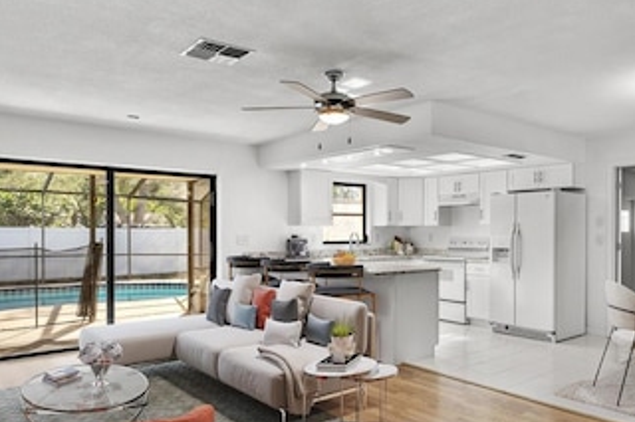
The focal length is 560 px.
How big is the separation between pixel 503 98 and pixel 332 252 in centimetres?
412

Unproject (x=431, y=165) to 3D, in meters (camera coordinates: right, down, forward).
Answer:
(1.46, -0.56, 7.00)

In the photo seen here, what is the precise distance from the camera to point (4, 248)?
20.5ft

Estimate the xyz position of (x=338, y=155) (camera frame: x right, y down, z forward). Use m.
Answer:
(0.25, -0.59, 6.09)

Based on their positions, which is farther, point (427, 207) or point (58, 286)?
point (427, 207)

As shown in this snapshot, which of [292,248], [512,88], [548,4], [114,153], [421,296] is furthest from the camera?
[292,248]

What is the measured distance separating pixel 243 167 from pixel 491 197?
3.23 metres

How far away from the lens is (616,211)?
6349 mm

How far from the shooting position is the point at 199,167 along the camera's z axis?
7.16 metres

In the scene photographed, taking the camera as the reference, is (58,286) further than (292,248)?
No

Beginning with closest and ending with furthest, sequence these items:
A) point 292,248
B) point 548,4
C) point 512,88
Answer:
point 548,4 → point 512,88 → point 292,248

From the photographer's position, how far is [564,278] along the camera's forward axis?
249 inches

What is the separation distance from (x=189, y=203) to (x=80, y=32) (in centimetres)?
395

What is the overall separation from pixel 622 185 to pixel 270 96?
4.35 meters

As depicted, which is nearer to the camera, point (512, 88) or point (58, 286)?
point (512, 88)

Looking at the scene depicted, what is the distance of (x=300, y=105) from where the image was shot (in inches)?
185

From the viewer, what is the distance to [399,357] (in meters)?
5.36

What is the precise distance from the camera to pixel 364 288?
5479 millimetres

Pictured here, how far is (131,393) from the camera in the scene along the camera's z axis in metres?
3.42

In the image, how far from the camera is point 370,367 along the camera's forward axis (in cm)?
343

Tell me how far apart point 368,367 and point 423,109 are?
2458mm

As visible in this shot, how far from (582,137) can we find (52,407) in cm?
604

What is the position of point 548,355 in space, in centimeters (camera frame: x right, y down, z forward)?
(239, 150, 552)
